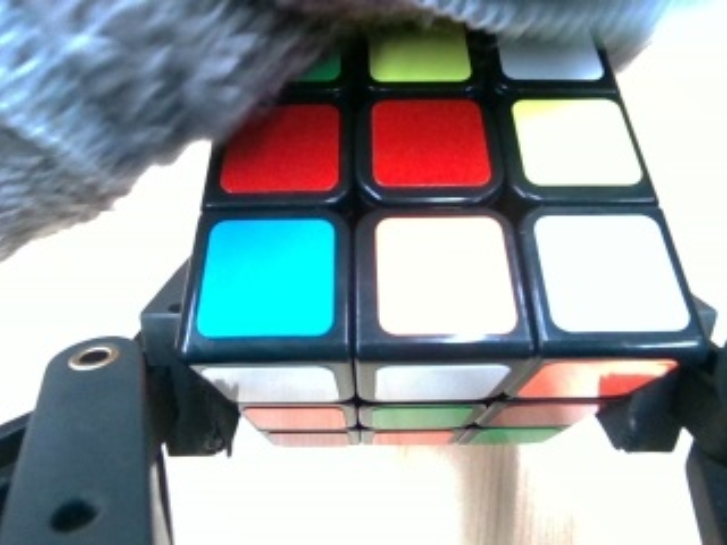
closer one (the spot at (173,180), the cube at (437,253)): the cube at (437,253)
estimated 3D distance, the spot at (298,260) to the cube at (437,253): 0.020 m
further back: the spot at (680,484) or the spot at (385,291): the spot at (680,484)
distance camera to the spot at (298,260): 0.070 m
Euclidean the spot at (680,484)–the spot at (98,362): 0.134 m
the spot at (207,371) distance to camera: 0.068 m
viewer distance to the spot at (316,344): 0.064 m
